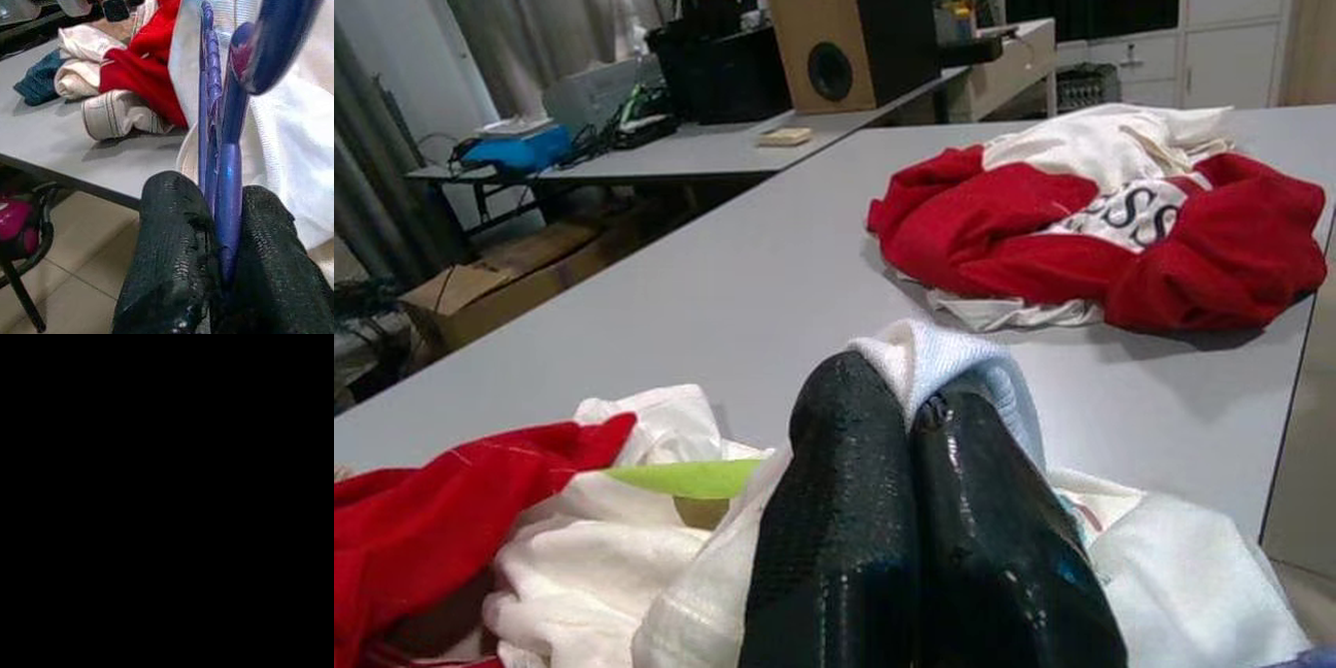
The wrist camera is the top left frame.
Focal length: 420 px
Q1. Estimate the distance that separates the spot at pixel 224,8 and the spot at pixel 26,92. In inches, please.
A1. 19.4 inches or so.

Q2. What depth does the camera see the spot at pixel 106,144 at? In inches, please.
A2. Roughly 19.0 inches from the viewpoint.

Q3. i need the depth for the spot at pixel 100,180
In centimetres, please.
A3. 41.5 centimetres or so.

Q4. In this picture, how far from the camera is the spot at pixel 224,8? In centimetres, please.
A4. Maybe 23.9 centimetres.

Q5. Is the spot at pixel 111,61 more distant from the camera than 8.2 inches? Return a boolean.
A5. true

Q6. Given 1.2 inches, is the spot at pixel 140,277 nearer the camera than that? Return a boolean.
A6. false

